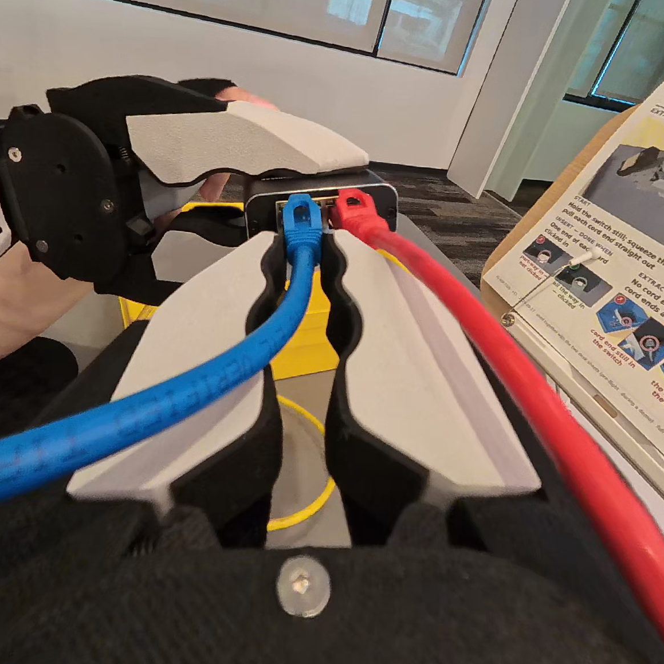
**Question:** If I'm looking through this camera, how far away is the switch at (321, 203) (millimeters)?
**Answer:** 151 millimeters

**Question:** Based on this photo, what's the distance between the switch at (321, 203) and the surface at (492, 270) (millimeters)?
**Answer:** 347 millimeters

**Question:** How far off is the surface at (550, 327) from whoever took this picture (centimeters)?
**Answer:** 40.5 centimeters

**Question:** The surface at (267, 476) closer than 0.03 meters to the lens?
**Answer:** no

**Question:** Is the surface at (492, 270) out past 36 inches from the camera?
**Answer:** no

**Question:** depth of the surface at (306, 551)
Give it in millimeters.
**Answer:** 57 millimeters

